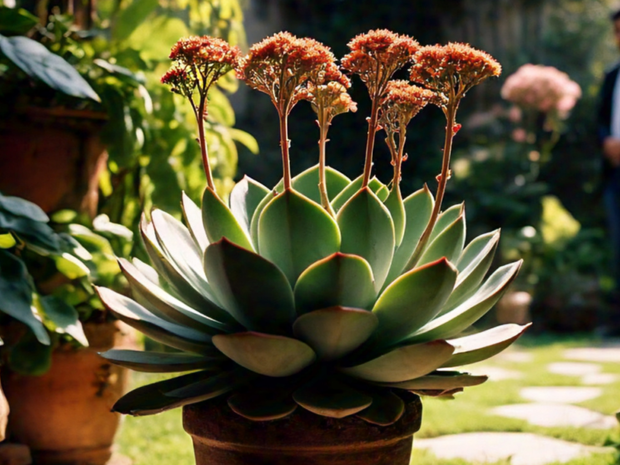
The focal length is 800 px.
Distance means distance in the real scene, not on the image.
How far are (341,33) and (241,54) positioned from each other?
6423 millimetres

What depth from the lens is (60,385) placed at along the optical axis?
76.0 inches

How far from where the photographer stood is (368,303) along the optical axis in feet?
3.58

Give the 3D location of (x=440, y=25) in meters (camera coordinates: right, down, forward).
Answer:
(1.22, -1.94, 7.53)

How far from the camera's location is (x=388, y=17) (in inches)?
293

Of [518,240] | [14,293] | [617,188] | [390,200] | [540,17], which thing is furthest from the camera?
[540,17]

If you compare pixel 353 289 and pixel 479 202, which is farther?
pixel 479 202

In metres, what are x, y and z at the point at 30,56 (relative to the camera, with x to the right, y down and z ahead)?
(-0.43, -0.27, 1.23)

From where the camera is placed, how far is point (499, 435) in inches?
97.6

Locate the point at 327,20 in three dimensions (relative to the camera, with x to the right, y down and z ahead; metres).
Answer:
(0.17, -2.02, 7.63)

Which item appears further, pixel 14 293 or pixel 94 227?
pixel 94 227

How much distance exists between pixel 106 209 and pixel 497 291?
1421mm

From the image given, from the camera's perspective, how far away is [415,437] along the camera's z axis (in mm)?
2511

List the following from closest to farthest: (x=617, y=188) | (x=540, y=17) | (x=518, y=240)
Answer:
1. (x=617, y=188)
2. (x=518, y=240)
3. (x=540, y=17)

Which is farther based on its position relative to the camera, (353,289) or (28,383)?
(28,383)

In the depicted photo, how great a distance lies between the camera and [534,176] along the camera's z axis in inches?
263

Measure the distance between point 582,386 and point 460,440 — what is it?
1.09 m

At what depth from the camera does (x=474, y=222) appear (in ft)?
21.4

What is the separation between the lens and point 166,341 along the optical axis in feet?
3.64

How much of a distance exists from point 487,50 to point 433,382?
7.33 metres

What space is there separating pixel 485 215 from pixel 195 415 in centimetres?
564

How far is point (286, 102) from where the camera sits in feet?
3.71

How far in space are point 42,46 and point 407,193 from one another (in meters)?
5.63
